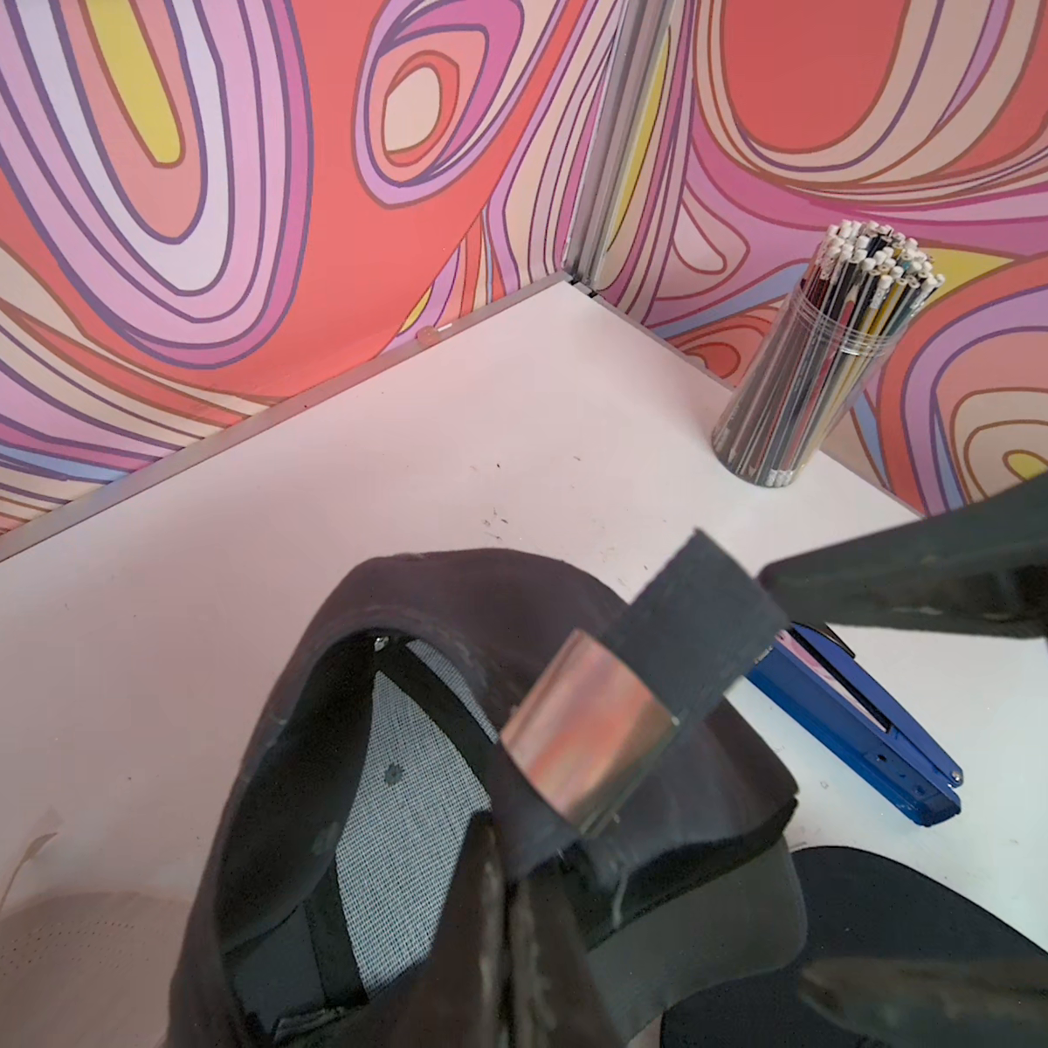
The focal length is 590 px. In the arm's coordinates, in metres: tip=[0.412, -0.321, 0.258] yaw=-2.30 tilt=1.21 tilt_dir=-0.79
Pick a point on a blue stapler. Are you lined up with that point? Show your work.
Blue stapler: at (811, 679)
Where the gripper would land if lowered straight down: (410, 1000)
Offset right in the image ~ 0.240 m
Offset up in the image ~ 0.154 m
Image right, in the arm's axes = (cos(yaw), sin(yaw)) = (cos(-2.30), sin(-2.30)) = (-0.666, -0.746)
Image up, in the arm's axes = (-sin(yaw), cos(yaw)) = (0.746, -0.666)
Move = offset right * image right + offset up * image up = 0.240 * (-0.666, -0.746) + 0.154 * (0.746, -0.666) = (-0.045, -0.282) m
New position = tip + move = (0.412, -0.321) + (-0.045, -0.282) = (0.367, -0.603) m
Length of the move = sqrt((-0.045)**2 + (-0.282)**2) = 0.286 m
Lined up (within 0.02 m)? 0.286 >= 0.02, so no
